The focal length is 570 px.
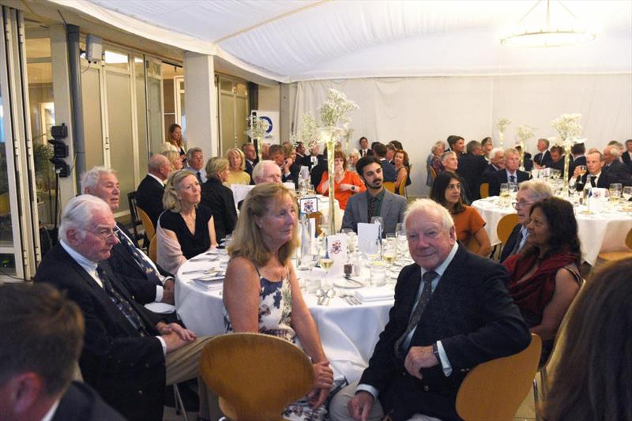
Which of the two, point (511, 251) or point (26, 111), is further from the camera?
point (26, 111)

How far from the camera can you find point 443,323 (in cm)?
236

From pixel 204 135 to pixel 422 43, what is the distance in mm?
7816

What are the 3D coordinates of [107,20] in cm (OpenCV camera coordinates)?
(-235, -214, 641)

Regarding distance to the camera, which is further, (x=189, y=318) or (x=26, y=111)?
(x=26, y=111)

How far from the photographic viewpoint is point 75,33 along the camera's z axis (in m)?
7.58

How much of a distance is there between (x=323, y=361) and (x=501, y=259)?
83.2 inches

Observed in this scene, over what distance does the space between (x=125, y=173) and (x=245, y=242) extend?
304 inches

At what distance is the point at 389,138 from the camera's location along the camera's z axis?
15.6m

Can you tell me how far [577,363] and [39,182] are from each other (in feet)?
26.8

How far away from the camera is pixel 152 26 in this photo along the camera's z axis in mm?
7598

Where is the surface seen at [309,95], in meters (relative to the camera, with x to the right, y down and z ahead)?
(-0.19, -3.18, 15.78)

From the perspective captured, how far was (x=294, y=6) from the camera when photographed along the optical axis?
31.7 ft

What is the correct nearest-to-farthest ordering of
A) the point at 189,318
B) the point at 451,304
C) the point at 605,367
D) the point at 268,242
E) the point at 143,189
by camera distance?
the point at 605,367, the point at 451,304, the point at 268,242, the point at 189,318, the point at 143,189

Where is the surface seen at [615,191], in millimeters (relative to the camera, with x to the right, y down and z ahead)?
(3545, -224, 6719)

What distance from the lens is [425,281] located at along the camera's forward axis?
8.25ft

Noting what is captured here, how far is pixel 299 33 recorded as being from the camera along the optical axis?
12109 mm

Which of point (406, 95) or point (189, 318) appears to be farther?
point (406, 95)

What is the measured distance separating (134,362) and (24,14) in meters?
5.73

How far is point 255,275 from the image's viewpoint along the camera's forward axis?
8.67 feet

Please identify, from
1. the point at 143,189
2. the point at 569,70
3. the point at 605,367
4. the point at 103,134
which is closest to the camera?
the point at 605,367

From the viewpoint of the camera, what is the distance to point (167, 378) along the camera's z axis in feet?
9.65

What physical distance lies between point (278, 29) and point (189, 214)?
7484 millimetres
